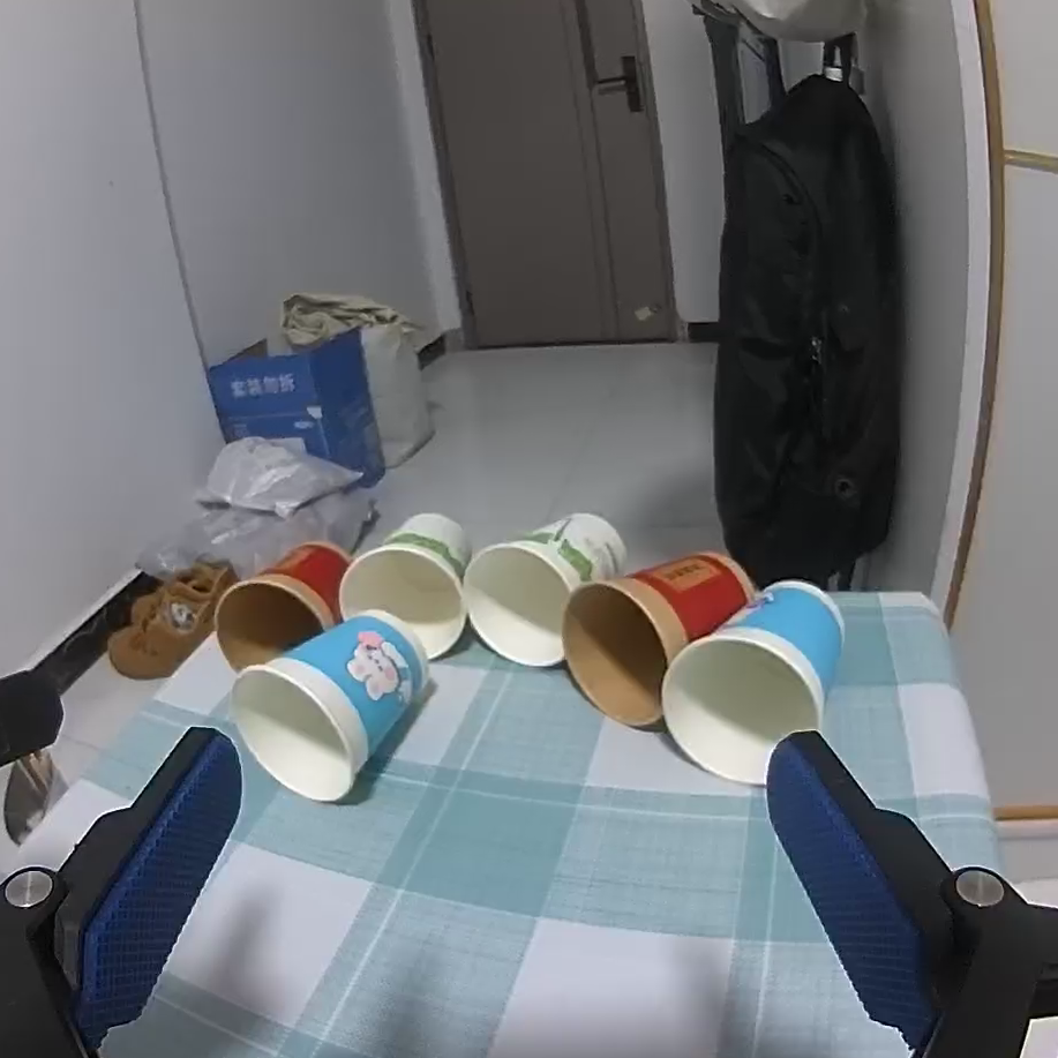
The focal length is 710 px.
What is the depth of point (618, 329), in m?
2.667
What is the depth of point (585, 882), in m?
0.256
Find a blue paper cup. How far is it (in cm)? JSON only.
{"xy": [312, 713], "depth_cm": 31.1}
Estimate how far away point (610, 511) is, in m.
1.475
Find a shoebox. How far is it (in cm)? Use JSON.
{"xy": [312, 396], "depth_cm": 145.9}
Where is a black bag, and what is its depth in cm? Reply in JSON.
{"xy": [805, 411], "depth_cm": 54.7}
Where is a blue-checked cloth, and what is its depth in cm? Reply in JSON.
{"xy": [535, 984], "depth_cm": 21.7}
